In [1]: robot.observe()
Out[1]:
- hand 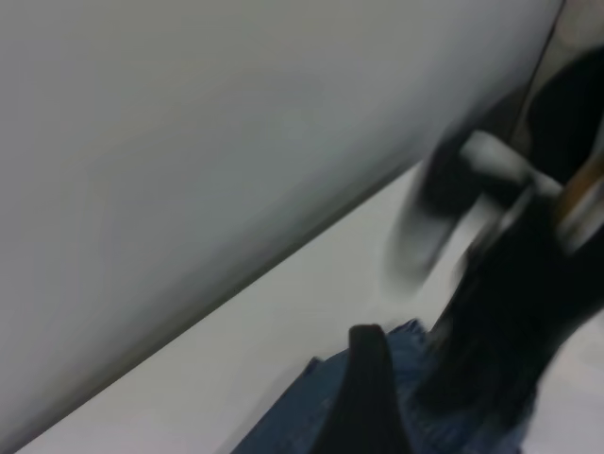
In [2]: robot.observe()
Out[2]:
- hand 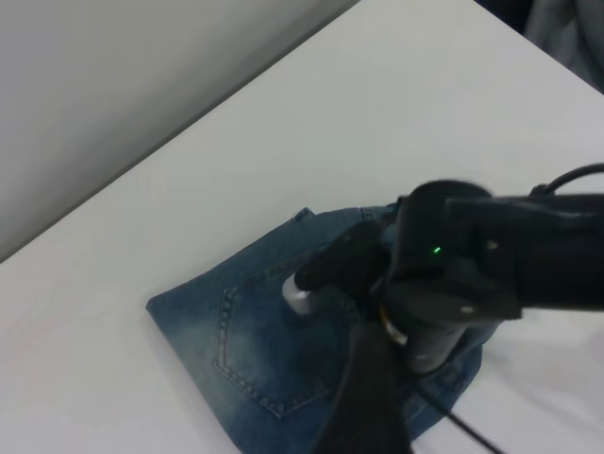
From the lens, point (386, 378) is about 4.0 inches away.
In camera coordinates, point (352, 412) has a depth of 3.6 inches.
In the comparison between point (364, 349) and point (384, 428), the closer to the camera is point (384, 428).
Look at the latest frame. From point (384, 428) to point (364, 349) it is 1.0 inches.
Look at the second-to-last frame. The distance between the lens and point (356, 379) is 4.0 inches.
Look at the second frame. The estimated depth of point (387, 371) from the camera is 4.1 inches.
